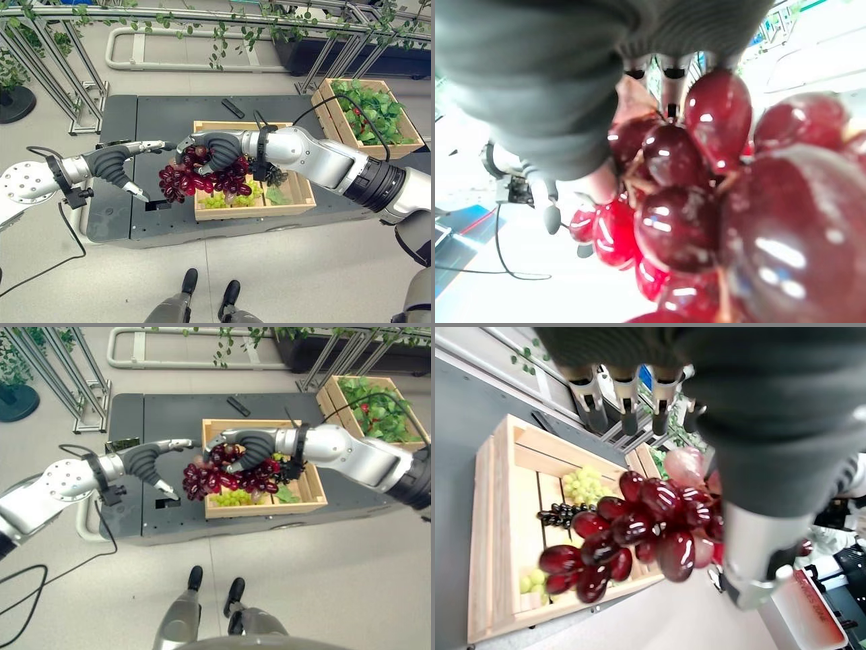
Along the camera's viewing axis, the spot at <600, 241> is 110 mm out.
The spot at <764, 276> and the spot at <667, 171> differ in depth, and the closer of them is the spot at <764, 276>.
Going straight from the spot at <734, 146> to the spot at <764, 276> covers 46 mm.
Seen from the camera, the spot at <734, 146> lies at a depth of 82 mm.
Of the spot at <787, 287> and the spot at <712, 61>, the one in front from the camera's view is the spot at <787, 287>.
From the spot at <712, 61> to the spot at <600, 241> it is 98 mm.
